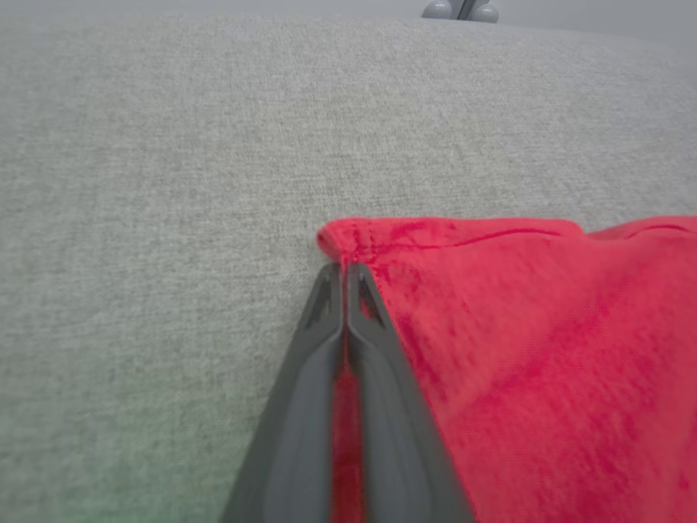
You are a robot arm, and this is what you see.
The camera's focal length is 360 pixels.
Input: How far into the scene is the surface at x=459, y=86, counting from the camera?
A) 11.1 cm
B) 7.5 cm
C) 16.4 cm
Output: C
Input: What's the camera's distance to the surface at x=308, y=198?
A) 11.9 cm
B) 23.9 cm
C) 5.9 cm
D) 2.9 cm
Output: A
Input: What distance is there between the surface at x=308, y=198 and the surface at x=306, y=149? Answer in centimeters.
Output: 2.4 cm
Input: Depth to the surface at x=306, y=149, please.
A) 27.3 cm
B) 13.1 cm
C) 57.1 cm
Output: B
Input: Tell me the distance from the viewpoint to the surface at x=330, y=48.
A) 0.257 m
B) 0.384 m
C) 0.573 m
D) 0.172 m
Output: D
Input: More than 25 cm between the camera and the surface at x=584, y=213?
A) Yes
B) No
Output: B
